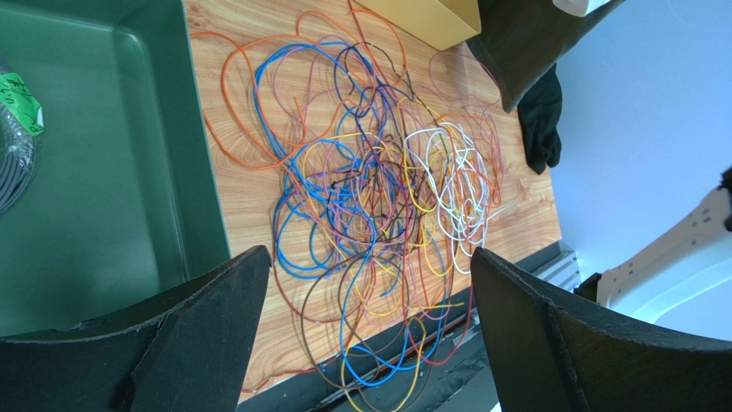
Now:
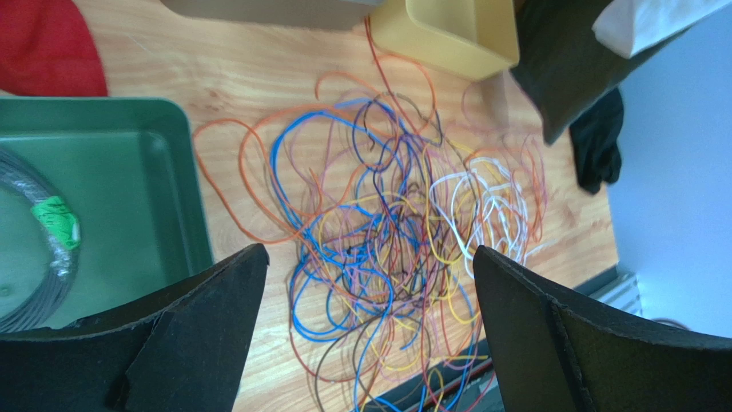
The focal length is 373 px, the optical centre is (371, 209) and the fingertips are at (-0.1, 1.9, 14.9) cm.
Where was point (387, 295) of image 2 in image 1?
[368, 237]
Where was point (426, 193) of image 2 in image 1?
[401, 144]
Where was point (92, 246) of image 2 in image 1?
[56, 139]
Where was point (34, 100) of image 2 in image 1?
out of view
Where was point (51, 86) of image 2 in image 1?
out of view
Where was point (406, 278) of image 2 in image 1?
[386, 223]
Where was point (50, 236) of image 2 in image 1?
[10, 116]
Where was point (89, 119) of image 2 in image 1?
[59, 1]
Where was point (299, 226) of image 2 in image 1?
[283, 156]
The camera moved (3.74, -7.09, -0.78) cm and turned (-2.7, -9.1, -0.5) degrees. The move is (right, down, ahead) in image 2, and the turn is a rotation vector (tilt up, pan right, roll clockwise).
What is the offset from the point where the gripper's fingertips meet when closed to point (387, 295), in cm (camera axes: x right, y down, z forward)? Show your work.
Same point in image 1: (368, 237)
Lens distortion: small
Corrected for the turn = (368, 237) rotated by (2.7, 9.1, 0.5) degrees = (427, 220)
Disparity in y = 220 − 295 = -75 px
Pixels from centre = 220 − 209 = 11 px
Depth = (focal length × move down − pixels from centre × move ahead) ÷ disparity = (373 × (-7.09) − 11 × (-0.78)) ÷ (-75) = (-2644.57 − (-8.58)) ÷ (-75) = -2635.99 ÷ (-75) = 35.1 cm
Right of the camera = (x − centre x) × depth ÷ focal length = (387 − 371) × 35.1 ÷ 373 = 1.5 cm
Down from the camera = (y − centre y) × depth ÷ focal length = (295 − 209) × 35.1 ÷ 373 = 8.1 cm
From the fingertips = (right, down, depth) − fingertips = (1.5, 8.1, 35.1) − (-0.1, 1.9, 14.9) = (1.6, 6.2, 20.2) cm
Between the fingers? no
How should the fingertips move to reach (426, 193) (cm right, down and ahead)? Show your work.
Same point in image 1: (401, 144)
Lens distortion: small
Corrected for the turn = (401, 144) rotated by (2.7, 9.1, 0.5) degrees = (463, 124)
Disparity in y = 124 − 193 = -69 px
Pixels from centre = 124 − 209 = -85 px
Depth = (focal length × move down − pixels from centre × move ahead) ÷ disparity = (373 × (-7.09) − (-85) × (-0.78)) ÷ (-69) = (-2644.57 − 66.3) ÷ (-69) = -2710.87 ÷ (-69) = 39.3 cm
Right of the camera = (x − centre x) × depth ÷ focal length = (426 − 371) × 39.3 ÷ 373 = 5.8 cm
Down from the camera = (y − centre y) × depth ÷ focal length = (193 − 209) × 39.3 ÷ 373 = -1.7 cm
From the fingertips = (right, down, depth) − fingertips = (5.8, -1.7, 39.3) − (-0.1, 1.9, 14.9) = (5.9, -3.6, 24.4) cm
Between the fingers? no
